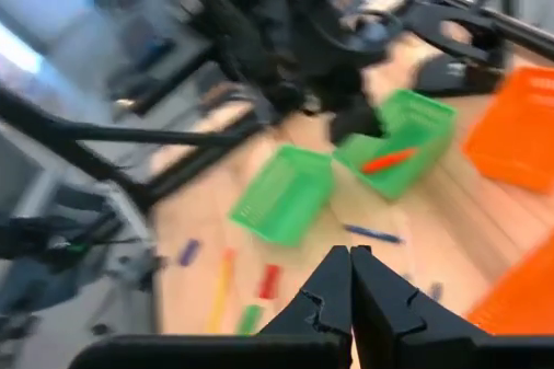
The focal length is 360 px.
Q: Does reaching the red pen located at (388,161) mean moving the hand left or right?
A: right
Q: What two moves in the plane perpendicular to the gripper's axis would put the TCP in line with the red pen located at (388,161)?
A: 9 centimeters to the right / 8 centimeters down
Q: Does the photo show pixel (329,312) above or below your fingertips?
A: below
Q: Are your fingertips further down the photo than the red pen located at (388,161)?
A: yes
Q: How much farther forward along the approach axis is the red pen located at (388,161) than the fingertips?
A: 42 centimeters
